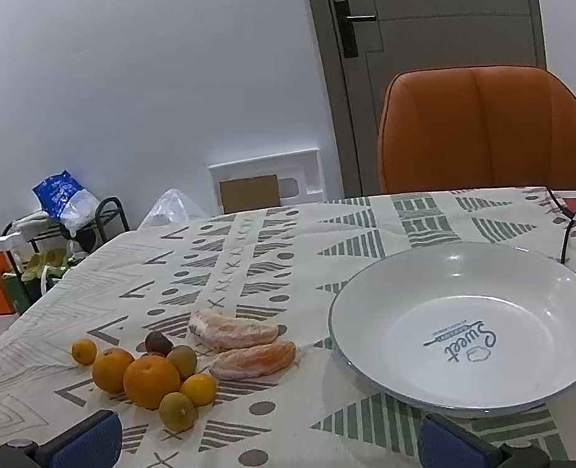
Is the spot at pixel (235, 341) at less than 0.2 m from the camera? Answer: no
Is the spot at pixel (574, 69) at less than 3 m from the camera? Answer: yes
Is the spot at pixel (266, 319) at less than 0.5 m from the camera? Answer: yes
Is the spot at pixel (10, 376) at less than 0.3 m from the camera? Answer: no
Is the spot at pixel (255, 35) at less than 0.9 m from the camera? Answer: no
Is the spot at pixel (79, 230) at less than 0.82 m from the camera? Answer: no
